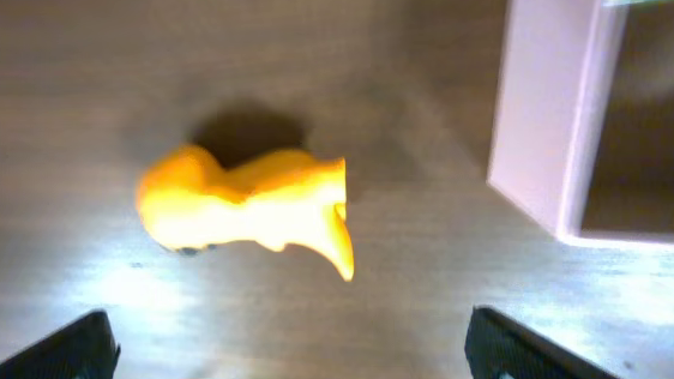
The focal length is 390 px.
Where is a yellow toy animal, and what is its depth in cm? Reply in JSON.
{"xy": [271, 202], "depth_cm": 23.8}
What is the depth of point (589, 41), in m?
0.156
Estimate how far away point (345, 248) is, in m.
0.252
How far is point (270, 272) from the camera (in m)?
0.324
